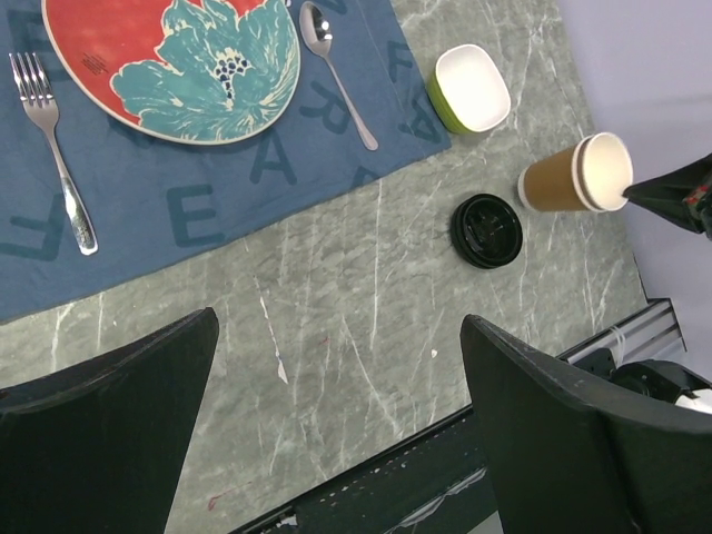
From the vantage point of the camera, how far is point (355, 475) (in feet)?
1.436

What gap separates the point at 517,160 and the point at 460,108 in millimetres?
145

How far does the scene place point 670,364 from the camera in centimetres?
48.5

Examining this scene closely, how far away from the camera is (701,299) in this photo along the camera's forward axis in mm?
679

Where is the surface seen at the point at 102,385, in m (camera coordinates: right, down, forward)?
(-0.049, 0.022, 0.084)

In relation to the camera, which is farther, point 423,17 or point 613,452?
point 423,17

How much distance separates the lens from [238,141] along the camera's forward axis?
0.421 m

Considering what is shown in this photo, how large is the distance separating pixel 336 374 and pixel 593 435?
0.388 m

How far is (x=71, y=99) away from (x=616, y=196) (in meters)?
0.560

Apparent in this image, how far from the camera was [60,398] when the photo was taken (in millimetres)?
74

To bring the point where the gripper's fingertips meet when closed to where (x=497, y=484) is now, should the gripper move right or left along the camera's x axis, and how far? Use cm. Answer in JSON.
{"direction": "right", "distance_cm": 4.3}

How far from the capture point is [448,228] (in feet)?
1.744

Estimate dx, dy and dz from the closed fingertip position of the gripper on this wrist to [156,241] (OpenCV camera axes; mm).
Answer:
(-168, -42, 231)

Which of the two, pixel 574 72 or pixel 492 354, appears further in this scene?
pixel 574 72

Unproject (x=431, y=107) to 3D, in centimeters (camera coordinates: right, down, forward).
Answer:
(9.5, -20.2, 54.0)

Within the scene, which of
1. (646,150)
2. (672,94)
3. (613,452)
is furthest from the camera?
(646,150)

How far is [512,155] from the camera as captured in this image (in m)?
0.600

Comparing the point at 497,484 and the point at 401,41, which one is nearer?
the point at 497,484

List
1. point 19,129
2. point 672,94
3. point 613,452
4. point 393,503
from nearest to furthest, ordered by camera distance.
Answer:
point 613,452, point 19,129, point 393,503, point 672,94

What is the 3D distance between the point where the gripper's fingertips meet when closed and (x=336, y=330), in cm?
30.3

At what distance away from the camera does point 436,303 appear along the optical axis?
0.509m

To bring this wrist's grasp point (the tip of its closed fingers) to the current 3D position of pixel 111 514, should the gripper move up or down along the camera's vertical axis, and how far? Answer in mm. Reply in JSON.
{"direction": "down", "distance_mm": 32}

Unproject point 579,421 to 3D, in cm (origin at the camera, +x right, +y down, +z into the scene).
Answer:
(3.7, 2.5, 7.1)

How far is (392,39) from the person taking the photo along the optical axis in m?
0.529

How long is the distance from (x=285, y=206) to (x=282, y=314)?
0.352 ft

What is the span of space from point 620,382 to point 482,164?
1.013 ft
